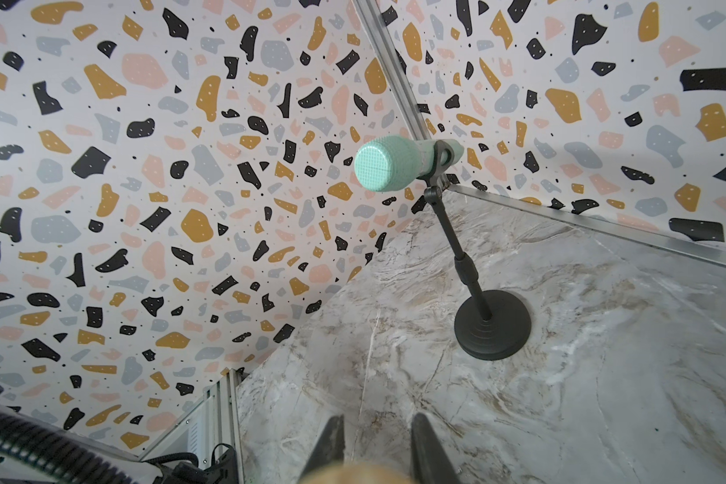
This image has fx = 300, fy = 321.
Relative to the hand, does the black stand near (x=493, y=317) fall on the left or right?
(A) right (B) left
A
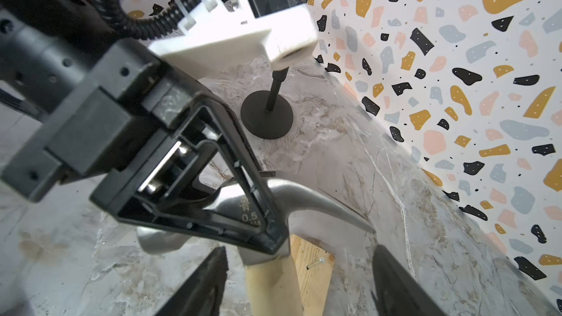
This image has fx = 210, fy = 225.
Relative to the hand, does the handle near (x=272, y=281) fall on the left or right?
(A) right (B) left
B
